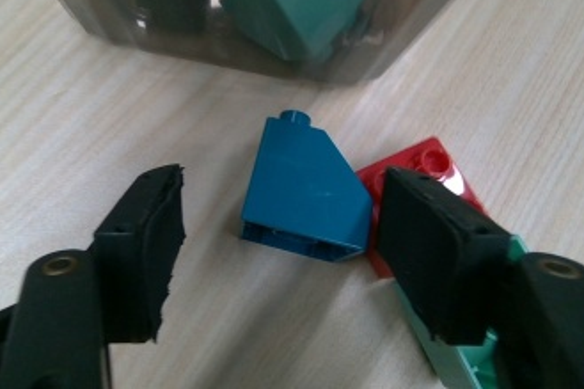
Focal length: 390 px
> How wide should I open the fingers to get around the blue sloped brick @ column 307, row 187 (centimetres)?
3.1
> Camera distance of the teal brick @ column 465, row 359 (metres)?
0.087
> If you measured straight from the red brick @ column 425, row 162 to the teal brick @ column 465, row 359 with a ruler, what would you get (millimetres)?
47
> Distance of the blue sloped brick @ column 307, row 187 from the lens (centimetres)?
9.8
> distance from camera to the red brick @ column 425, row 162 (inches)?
4.0
